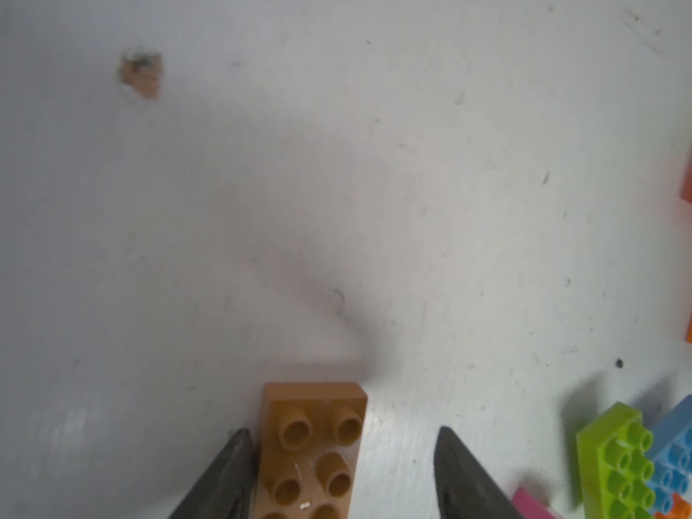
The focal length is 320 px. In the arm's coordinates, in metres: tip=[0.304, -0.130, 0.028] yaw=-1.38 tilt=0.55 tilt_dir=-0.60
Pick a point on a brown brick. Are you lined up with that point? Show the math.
Brown brick: at (313, 446)
Spot straight below the gripper: (324, 432)
Error right in the image ≈ -0.005 m
Error up in the image ≈ -0.001 m
Image right, in the arm's axes = (cos(yaw), sin(yaw)) = (cos(-1.38), sin(-1.38)) = (0.190, -0.982)
Image up, in the arm's axes = (-sin(yaw), cos(yaw)) = (0.982, 0.190)
Move = error right × image right + error up × image up = -0.005 × (0.190, -0.982) + (-0.001) × (0.982, 0.190) = (-0.002, 0.005) m
Goal = tip + move = (0.304, -0.130) + (-0.002, 0.005) = (0.302, -0.125) m
Distance to move = √((-0.002)² + 0.005²) = 0.005 m
Lined up (within 0.02 m)? 0.005 < 0.02, so yes
